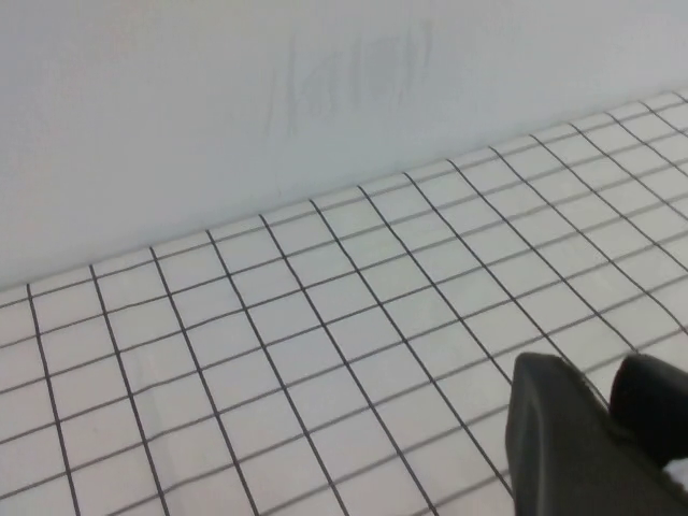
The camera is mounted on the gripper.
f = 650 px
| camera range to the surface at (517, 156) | 63.1 cm |
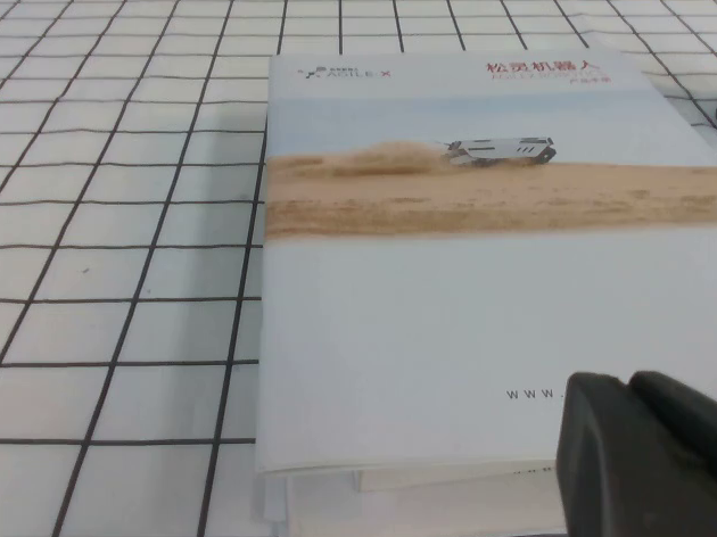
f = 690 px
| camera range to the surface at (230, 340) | 30.6 cm |
